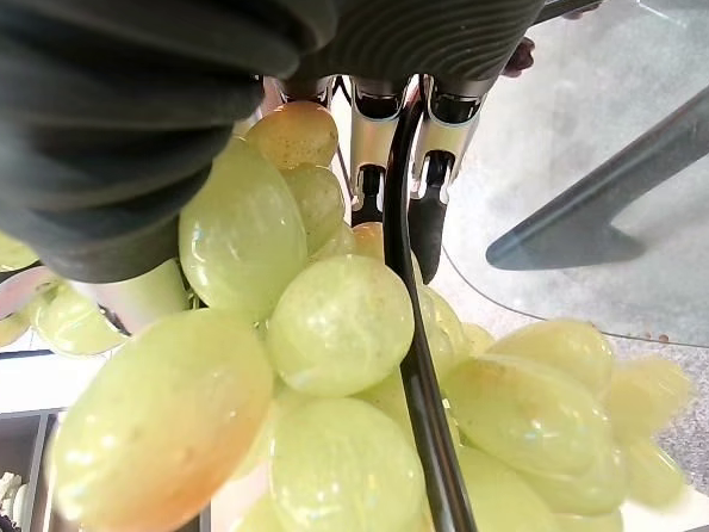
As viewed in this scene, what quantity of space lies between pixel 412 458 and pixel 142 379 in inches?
1.93

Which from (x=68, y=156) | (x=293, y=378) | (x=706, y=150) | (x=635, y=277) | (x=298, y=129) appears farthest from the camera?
(x=635, y=277)

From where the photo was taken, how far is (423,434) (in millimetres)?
68

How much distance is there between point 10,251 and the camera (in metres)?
0.08

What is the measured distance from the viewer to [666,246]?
535 millimetres

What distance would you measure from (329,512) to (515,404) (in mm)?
43

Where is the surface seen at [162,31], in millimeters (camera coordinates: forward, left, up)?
(44, 22, 27)

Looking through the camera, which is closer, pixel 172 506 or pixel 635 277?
pixel 172 506

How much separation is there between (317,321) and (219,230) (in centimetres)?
2.4

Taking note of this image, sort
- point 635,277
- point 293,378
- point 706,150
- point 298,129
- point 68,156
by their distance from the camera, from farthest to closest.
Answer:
point 635,277 > point 706,150 > point 298,129 > point 293,378 > point 68,156

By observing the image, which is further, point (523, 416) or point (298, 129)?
point (298, 129)

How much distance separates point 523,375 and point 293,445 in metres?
0.05

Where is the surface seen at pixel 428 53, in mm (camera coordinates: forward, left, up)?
(82, -15, 44)

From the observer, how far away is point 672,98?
1.657 ft

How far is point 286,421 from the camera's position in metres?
0.07

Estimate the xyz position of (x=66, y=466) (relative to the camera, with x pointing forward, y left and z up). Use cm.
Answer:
(6.0, 4.8, -3.3)

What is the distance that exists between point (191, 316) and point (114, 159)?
3.1 centimetres

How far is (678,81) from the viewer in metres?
0.50

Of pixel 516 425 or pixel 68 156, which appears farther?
pixel 516 425

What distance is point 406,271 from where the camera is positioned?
0.09 meters

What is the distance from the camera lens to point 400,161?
0.354ft

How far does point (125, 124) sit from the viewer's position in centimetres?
4.9
